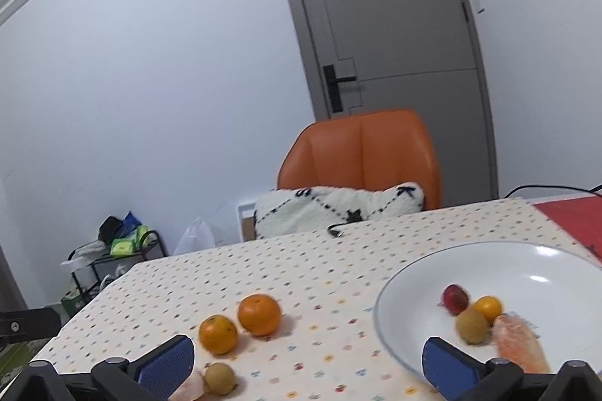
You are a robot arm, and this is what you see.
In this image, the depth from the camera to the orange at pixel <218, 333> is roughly 318 millimeters.
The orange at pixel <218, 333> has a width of 38 millimeters.
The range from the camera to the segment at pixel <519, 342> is 212 millimeters.
